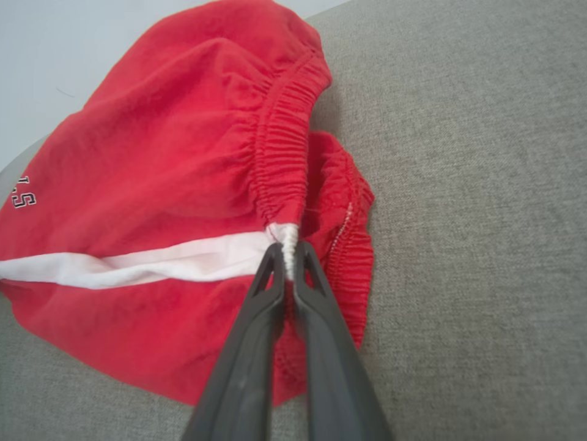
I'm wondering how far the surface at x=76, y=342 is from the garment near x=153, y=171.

0.098 m

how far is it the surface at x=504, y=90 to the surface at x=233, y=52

0.126 m

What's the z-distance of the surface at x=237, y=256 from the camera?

0.128 m

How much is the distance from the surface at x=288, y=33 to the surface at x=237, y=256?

0.107 m

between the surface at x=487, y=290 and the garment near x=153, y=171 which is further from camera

the garment near x=153, y=171

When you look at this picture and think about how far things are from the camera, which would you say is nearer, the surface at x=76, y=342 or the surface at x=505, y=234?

the surface at x=505, y=234

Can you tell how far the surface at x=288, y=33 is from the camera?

0.142 m

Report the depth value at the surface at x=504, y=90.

0.134 m

